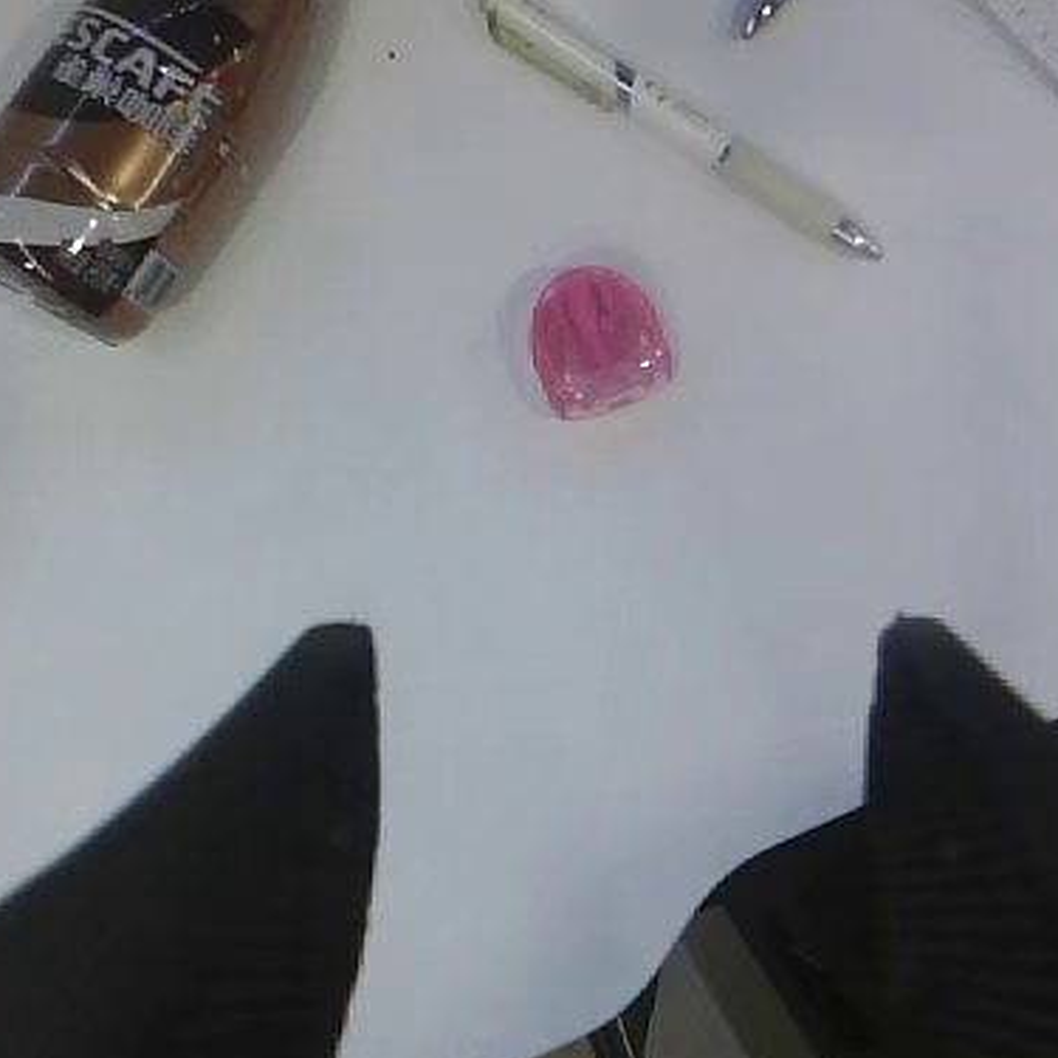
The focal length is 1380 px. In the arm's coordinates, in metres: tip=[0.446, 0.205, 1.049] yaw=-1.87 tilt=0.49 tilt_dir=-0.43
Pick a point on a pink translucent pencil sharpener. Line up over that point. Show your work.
Pink translucent pencil sharpener: at (605, 359)
Spot straight below the gripper: (540, 582)
Error right in the image ≈ 0.017 m
Error up in the image ≈ 0.062 m
Image right, in the arm's axes = (cos(yaw), sin(yaw)) = (cos(-1.87), sin(-1.87)) = (-0.295, -0.956)
Image up, in the arm's axes = (-sin(yaw), cos(yaw)) = (0.956, -0.295)
Move = error right × image right + error up × image up = 0.017 × (-0.295, -0.956) + 0.062 × (0.956, -0.295) = (0.054, -0.035) m
Target = tip + move = (0.446, 0.205) + (0.054, -0.035) = (0.500, 0.170) m
Distance to move = √(0.054² + (-0.035)²) = 0.064 m
Lined up already (within 0.02 m)? 0.064 ≥ 0.02, so no
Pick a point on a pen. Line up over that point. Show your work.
Pen: at (523, 21)
Spot straight below the gripper: (540, 582)
Error right in the image ≈ -0.007 m
Error up in the image ≈ 0.161 m
Image right, in the arm's axes = (cos(yaw), sin(yaw)) = (cos(-1.87), sin(-1.87)) = (-0.295, -0.956)
Image up, in the arm's axes = (-sin(yaw), cos(yaw)) = (0.956, -0.295)
Move = error right × image right + error up × image up = -0.007 × (-0.295, -0.956) + 0.161 × (0.956, -0.295) = (0.156, -0.041) m
Target = tip + move = (0.446, 0.205) + (0.156, -0.041) = (0.602, 0.164) m
Distance to move = √(0.156² + (-0.041)²) = 0.161 m
Lined up already (within 0.02 m)? 0.161 ≥ 0.02, so no
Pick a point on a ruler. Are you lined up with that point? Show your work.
Ruler: at (1056, 21)
Spot straight below the gripper: (540, 582)
Error right in the image ≈ 0.154 m
Error up in the image ≈ 0.168 m
Image right, in the arm's axes = (cos(yaw), sin(yaw)) = (cos(-1.87), sin(-1.87)) = (-0.295, -0.956)
Image up, in the arm's axes = (-sin(yaw), cos(yaw)) = (0.956, -0.295)
Move = error right × image right + error up × image up = 0.154 × (-0.295, -0.956) + 0.168 × (0.956, -0.295) = (0.115, -0.197) m
Target = tip + move = (0.446, 0.205) + (0.115, -0.197) = (0.561, 0.008) m
Distance to move = √(0.115² + (-0.197)²) = 0.228 m
Lined up (within 0.02 m)? 0.228 ≥ 0.02, so no
